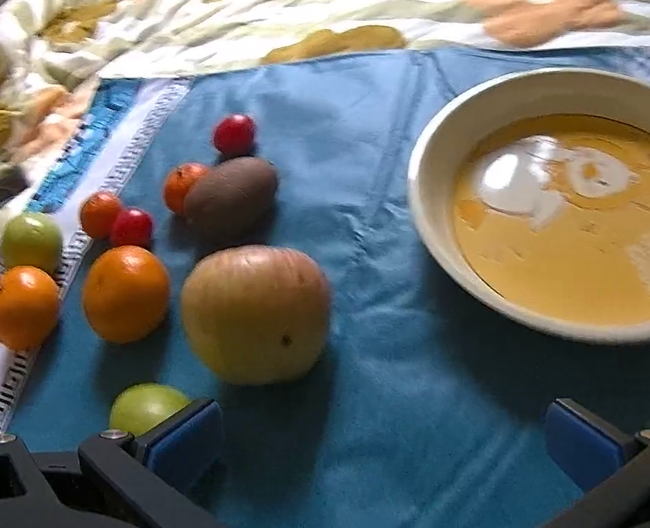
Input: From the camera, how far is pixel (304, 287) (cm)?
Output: 22.9
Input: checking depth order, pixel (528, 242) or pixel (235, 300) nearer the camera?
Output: pixel (235, 300)
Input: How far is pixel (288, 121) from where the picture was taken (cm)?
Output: 39.2
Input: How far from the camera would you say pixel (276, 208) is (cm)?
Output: 33.6
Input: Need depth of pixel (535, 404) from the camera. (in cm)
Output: 21.3
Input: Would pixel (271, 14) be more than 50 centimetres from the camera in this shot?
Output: Yes
